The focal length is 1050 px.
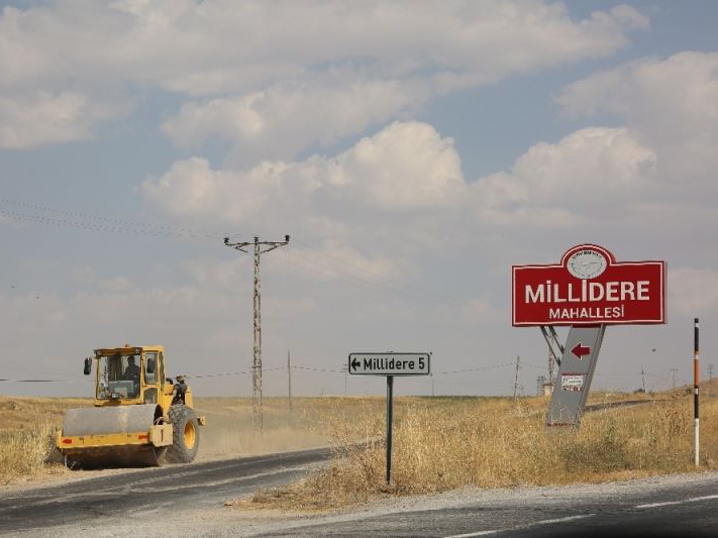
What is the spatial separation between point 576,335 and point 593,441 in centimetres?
1084

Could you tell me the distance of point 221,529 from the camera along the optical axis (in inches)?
538

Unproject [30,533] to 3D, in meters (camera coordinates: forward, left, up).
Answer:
(14.18, 4.45, -3.58)

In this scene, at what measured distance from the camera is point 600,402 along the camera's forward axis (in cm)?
6274

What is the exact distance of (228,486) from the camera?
21.2m

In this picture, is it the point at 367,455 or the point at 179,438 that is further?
the point at 179,438

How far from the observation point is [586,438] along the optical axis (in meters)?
20.7

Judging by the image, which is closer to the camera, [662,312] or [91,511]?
[91,511]

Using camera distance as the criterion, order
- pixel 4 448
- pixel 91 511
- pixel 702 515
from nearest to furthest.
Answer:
1. pixel 702 515
2. pixel 91 511
3. pixel 4 448

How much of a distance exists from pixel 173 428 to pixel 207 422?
18.0 m

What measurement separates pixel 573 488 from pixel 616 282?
581 inches

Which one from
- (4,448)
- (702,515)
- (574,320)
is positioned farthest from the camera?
(574,320)

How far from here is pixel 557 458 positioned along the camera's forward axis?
1907 centimetres

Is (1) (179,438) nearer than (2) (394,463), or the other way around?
(2) (394,463)

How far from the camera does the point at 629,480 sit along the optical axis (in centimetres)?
1790

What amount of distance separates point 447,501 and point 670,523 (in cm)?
377

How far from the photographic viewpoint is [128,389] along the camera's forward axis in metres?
27.4

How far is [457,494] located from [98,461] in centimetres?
1398

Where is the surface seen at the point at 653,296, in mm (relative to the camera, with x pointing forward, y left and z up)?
(30404, -8483, -785)

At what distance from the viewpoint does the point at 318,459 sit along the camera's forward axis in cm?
2821

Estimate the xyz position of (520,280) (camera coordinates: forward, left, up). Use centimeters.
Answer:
(3186, -488, -34)

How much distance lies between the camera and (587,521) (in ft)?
41.4

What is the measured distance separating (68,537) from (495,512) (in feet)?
18.0
